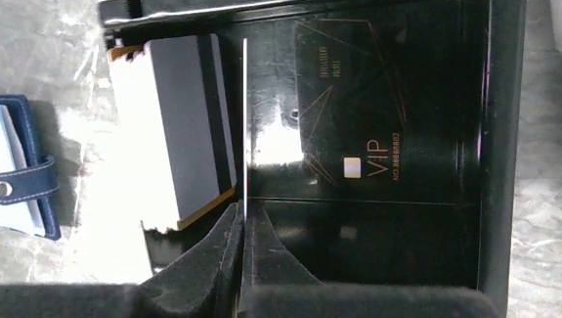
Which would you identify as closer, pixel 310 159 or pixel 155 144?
pixel 155 144

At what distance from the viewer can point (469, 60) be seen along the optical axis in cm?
18.4

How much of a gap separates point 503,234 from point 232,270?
0.10 m

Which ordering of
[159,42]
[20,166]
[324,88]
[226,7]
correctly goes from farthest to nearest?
[20,166] > [324,88] > [159,42] > [226,7]

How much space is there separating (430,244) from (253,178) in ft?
0.31

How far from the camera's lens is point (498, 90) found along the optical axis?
12.8 cm

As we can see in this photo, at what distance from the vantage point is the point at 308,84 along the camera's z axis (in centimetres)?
21.0

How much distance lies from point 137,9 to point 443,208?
0.16 meters

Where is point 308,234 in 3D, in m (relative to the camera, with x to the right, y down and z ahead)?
(0.014, 0.039, 0.221)

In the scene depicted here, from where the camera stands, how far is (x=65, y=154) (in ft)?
0.94

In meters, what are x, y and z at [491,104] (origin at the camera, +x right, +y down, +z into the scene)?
(0.063, -0.017, 0.131)

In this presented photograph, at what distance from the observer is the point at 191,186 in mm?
207

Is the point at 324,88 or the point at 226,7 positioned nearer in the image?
the point at 226,7

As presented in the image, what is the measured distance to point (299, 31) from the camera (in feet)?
0.67

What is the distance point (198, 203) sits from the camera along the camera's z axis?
214mm

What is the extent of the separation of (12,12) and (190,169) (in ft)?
0.57

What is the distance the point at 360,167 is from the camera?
8.35 inches
